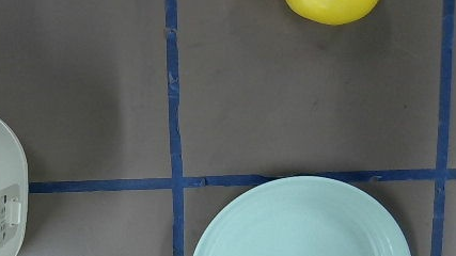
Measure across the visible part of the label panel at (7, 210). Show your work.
Actual size ≈ 4.1 cm
Edges: (6, 243), (8, 187)
Apparent size = sqrt((8 - 6)^2 + (243 - 187)^2) = 56 px
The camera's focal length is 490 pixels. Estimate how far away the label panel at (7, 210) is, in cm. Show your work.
Depth = focal length * actual size / apparent size = 490 * 4.1 / 56 = 35.9 cm
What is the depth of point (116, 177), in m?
0.452
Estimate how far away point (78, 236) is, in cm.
46.2
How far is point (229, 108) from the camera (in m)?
0.440
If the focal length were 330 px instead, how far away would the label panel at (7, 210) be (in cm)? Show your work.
Depth = focal length * actual size / apparent size = 330 * 4.1 / 56 = 24.2 cm
